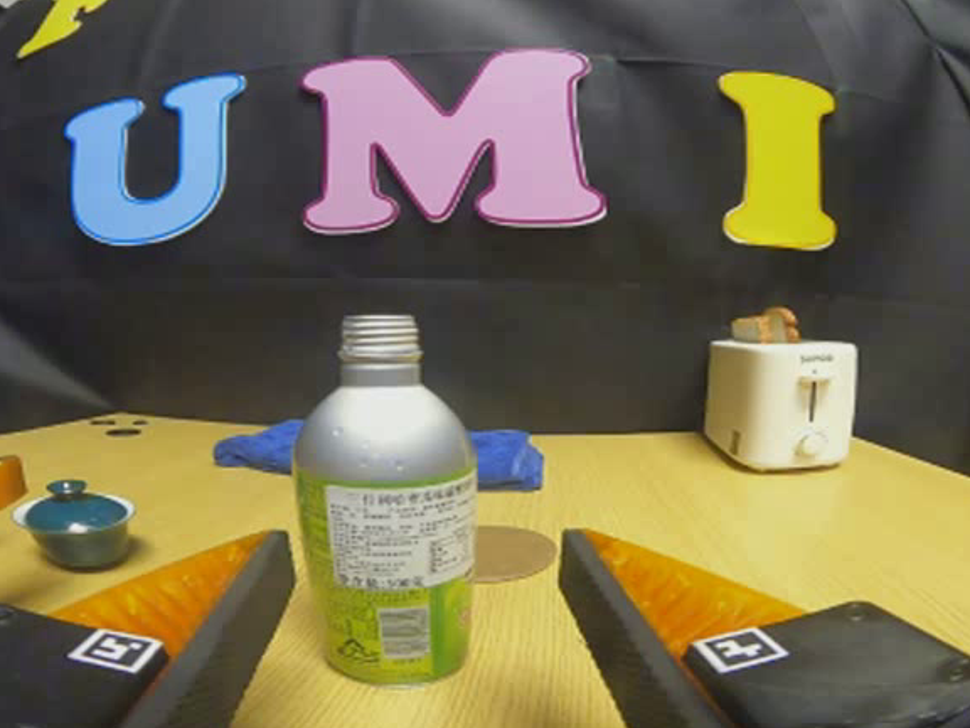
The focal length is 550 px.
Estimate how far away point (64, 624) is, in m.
0.08
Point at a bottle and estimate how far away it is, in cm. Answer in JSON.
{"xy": [383, 460], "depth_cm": 18.5}
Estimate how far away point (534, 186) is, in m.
0.63
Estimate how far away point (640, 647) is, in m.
0.09
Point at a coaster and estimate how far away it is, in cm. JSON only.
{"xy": [517, 553], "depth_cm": 35.7}
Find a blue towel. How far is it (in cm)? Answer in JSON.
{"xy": [511, 460], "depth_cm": 52.1}
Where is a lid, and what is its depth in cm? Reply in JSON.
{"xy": [76, 511], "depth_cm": 31.2}
